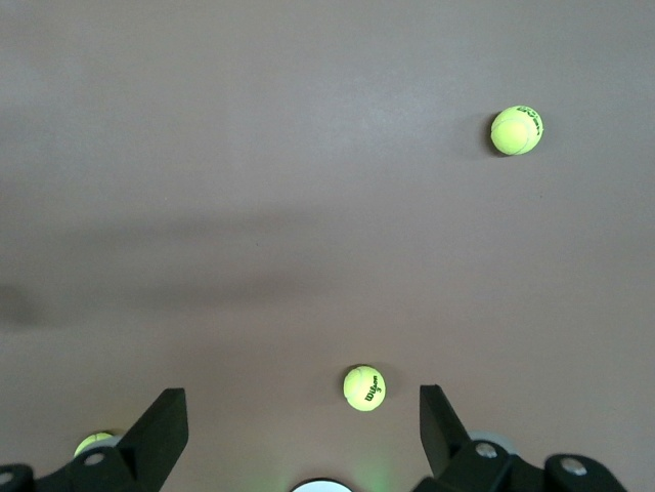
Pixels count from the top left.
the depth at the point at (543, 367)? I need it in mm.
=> 668 mm
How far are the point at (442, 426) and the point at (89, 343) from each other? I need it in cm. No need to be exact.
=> 68 cm
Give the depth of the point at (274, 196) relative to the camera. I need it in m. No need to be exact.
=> 0.59 m
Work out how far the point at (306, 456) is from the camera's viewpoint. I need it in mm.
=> 699 mm
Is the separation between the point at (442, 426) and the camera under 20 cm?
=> yes
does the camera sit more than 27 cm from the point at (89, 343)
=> yes
